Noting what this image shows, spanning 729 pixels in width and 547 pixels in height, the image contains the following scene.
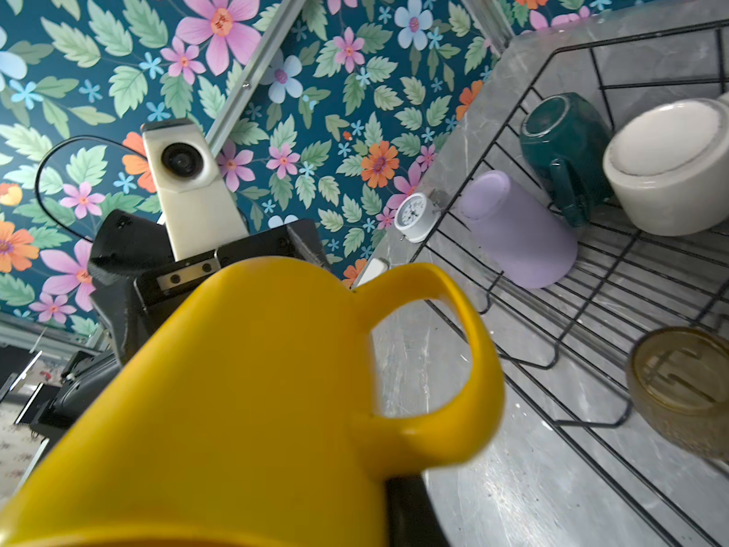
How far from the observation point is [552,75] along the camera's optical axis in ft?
1.698

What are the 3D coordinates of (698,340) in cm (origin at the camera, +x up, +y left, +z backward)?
(-3.7, -19.7, -17.5)

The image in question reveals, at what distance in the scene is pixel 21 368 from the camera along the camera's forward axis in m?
0.675

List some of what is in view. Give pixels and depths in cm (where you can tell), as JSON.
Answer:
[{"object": "small white clock", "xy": [412, 215], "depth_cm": 59.5}, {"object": "yellow mug", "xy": [223, 402]}, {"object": "amber glass", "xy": [700, 392]}, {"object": "lilac tumbler", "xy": [517, 232], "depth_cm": 30.5}, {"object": "cream mug", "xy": [681, 165], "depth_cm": 22.7}, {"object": "teal mug", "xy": [563, 141], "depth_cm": 29.8}]

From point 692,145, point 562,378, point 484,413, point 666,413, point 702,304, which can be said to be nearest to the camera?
point 484,413

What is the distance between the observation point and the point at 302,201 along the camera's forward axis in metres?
0.705

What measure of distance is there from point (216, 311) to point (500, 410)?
71 millimetres

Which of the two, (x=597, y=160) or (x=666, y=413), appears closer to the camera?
(x=666, y=413)

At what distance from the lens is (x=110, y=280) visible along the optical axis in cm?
24.9

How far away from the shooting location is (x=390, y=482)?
0.072m

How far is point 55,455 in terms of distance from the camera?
0.057m

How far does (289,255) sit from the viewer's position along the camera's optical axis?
0.231m

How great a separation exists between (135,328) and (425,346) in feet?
1.321

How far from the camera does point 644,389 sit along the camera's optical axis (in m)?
0.184

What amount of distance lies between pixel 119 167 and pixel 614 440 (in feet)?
2.629

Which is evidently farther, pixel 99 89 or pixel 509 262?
pixel 99 89

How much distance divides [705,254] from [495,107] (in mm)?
439

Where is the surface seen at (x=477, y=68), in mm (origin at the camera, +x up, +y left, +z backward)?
(463, -272, -716)
